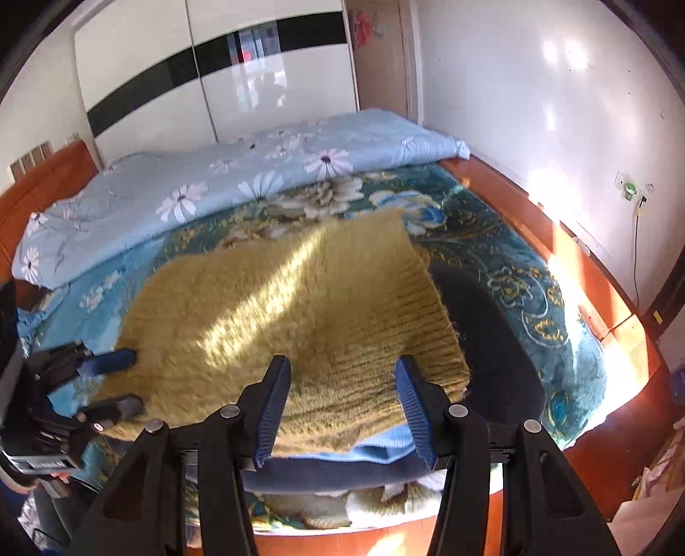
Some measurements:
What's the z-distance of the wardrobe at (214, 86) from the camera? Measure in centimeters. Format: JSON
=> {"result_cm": 122.4}
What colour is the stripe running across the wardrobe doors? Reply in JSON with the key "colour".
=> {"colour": "black"}
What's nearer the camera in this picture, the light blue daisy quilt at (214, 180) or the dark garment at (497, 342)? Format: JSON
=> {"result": "dark garment"}
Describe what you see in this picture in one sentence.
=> Gripper fingers are in front of a bed where a mustard-coloured knitted item lies on top of darker fabric, with a flowered quilt and a wardrobe behind.
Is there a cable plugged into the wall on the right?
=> Yes, there is.
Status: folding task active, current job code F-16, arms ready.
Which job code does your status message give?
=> The current job code is F-16.
